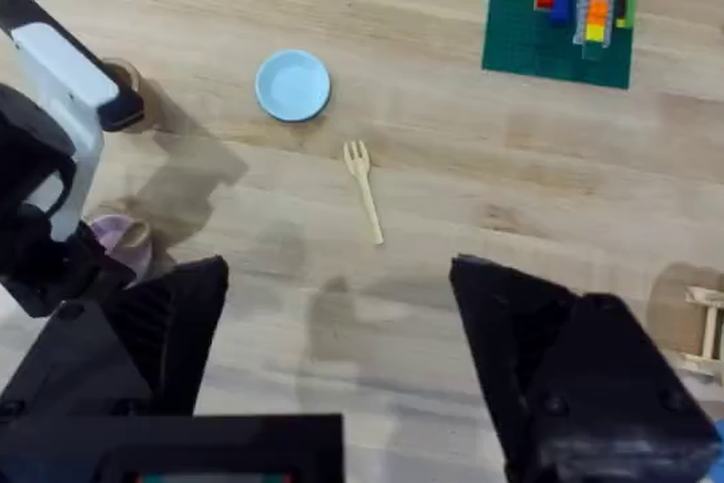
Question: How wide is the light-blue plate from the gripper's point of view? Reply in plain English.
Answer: It's about 7.8 cm across.

